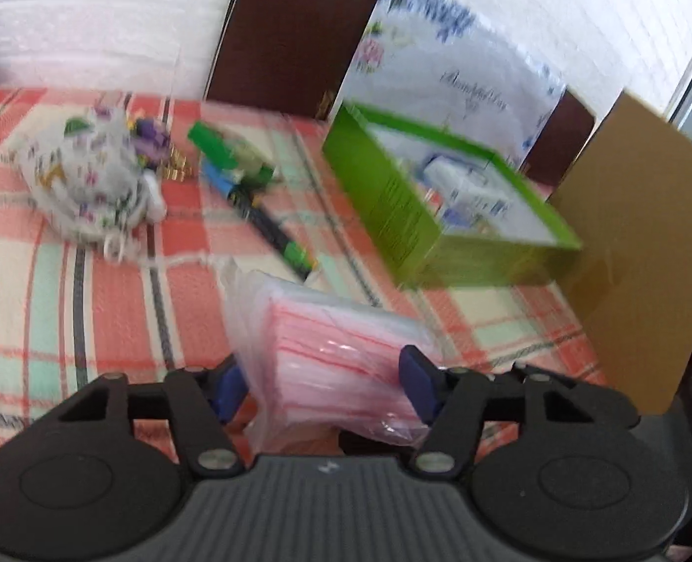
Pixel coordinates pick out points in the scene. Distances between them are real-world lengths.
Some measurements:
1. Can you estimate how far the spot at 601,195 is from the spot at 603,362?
8.1 inches
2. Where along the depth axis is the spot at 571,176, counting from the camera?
16.8 inches
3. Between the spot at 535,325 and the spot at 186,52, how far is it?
19.8 inches
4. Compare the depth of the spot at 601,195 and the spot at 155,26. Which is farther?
The spot at 601,195
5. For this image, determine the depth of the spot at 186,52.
13.9 inches
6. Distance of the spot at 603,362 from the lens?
13.7 inches
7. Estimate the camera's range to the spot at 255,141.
14.1 inches
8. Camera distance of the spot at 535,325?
13.6 inches
